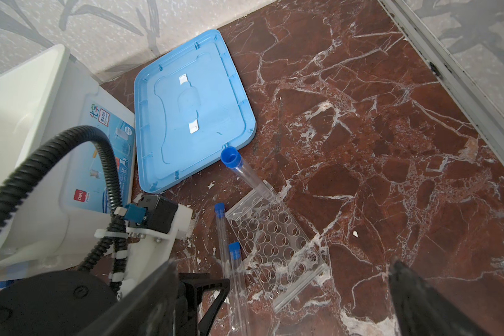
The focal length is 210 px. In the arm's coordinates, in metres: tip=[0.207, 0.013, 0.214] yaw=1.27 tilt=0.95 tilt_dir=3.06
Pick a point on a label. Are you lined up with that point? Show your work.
Label: pixel (85, 188)
Where the gripper would land, going straight down: (324, 262)
Gap right in the image: about -0.341 m
Gap up in the image: about 0.097 m
Image right, in the arm's axes = (cos(yaw), sin(yaw)) = (cos(1.27), sin(1.27)) = (0.296, 0.955)
Image up, in the arm's axes = (-sin(yaw), cos(yaw)) = (-0.955, 0.296)
Move = gap right * image right + gap up * image up = -0.341 * (0.296, 0.955) + 0.097 * (-0.955, 0.296) = (-0.194, -0.297) m
Target = tip + move = (0.207, 0.013) + (-0.194, -0.297) = (0.013, -0.284) m
Distance to move = sqrt((-0.194)^2 + (-0.297)^2) = 0.355 m
Lined up (within 0.02 m)? 0.355 >= 0.02, so no
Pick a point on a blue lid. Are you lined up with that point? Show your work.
Blue lid: pixel (195, 117)
Where the gripper would land, going straight down: (324, 262)
Gap right in the image: about -0.237 m
Gap up in the image: about 0.250 m
Image right, in the arm's axes = (cos(yaw), sin(yaw)) = (cos(1.27), sin(1.27)) = (0.296, 0.955)
Image up, in the arm's axes = (-sin(yaw), cos(yaw)) = (-0.955, 0.296)
Move = gap right * image right + gap up * image up = -0.237 * (0.296, 0.955) + 0.250 * (-0.955, 0.296) = (-0.309, -0.152) m
Target = tip + move = (0.207, 0.013) + (-0.309, -0.152) = (-0.102, -0.139) m
Distance to move = sqrt((-0.309)^2 + (-0.152)^2) = 0.344 m
Lined up (within 0.02 m)? 0.344 >= 0.02, so no
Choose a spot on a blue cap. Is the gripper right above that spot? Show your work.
Blue cap: pixel (230, 155)
Where the gripper would land, going straight down: (324, 262)
Gap right in the image: about -0.058 m
Gap up in the image: about 0.082 m
Image right, in the arm's axes = (cos(yaw), sin(yaw)) = (cos(1.27), sin(1.27)) = (0.296, 0.955)
Image up, in the arm's axes = (-sin(yaw), cos(yaw)) = (-0.955, 0.296)
Move = gap right * image right + gap up * image up = -0.058 * (0.296, 0.955) + 0.082 * (-0.955, 0.296) = (-0.095, -0.031) m
Target = tip + move = (0.207, 0.013) + (-0.095, -0.031) = (0.112, -0.018) m
Distance to move = sqrt((-0.095)^2 + (-0.031)^2) = 0.100 m
Lined up (within 0.02 m)? 0.100 >= 0.02, so no
